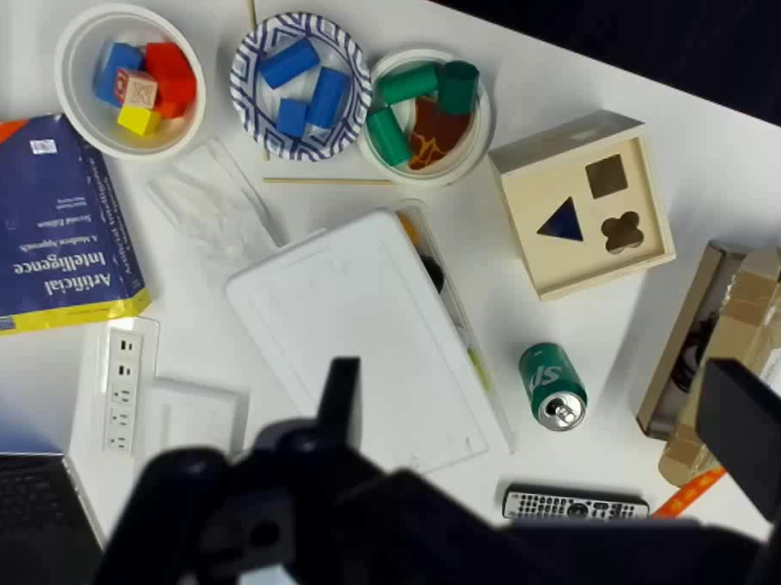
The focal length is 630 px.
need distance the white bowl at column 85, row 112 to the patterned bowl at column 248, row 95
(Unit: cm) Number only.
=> 17.3
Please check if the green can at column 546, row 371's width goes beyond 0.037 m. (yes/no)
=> Yes.
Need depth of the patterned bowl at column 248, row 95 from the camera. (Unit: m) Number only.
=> 0.691
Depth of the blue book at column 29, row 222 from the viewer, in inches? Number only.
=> 28.2
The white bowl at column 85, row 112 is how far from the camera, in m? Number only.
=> 0.676
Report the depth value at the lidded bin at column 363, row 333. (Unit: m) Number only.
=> 0.684
